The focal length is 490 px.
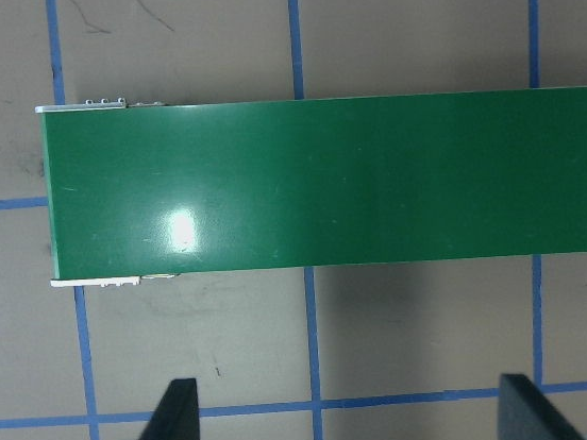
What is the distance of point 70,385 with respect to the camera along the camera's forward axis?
536 millimetres

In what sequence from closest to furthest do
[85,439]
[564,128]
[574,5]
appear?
[564,128] → [574,5] → [85,439]

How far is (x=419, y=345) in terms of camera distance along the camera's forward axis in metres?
0.525

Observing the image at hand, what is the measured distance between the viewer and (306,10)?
49.1 centimetres

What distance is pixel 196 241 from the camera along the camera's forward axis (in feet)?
1.475

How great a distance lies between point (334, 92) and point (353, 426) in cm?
35.7

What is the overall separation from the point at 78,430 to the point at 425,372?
380 millimetres

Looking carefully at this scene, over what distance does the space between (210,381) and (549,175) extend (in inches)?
15.60

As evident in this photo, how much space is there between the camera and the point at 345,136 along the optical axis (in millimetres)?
439

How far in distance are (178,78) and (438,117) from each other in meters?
0.261

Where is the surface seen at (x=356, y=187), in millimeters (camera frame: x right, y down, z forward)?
(57, -29, 443)

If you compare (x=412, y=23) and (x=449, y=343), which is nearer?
(x=412, y=23)

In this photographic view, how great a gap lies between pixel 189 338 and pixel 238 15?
0.338m

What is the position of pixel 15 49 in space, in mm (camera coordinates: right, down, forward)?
(-281, -173, 500)

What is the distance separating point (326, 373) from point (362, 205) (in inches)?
7.82

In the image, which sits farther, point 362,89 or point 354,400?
point 354,400

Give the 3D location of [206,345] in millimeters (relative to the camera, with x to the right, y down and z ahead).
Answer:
(-92, 134, 529)

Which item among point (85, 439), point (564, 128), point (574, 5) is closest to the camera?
point (564, 128)

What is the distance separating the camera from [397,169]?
1.447ft

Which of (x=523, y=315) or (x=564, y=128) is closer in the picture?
(x=564, y=128)

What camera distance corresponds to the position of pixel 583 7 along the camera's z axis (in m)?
0.486

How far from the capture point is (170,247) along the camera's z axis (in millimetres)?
450

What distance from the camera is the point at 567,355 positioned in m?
0.524
